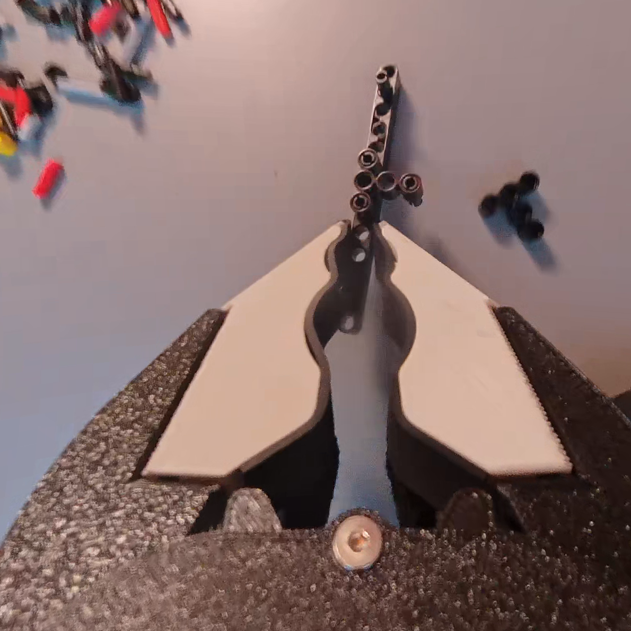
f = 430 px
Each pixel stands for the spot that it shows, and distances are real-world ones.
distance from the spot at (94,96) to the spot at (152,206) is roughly 5.3 centimeters
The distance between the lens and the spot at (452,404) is 7.4 centimeters.
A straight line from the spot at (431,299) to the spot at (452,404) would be 3.0 centimeters long.
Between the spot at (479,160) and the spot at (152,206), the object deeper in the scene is the spot at (152,206).
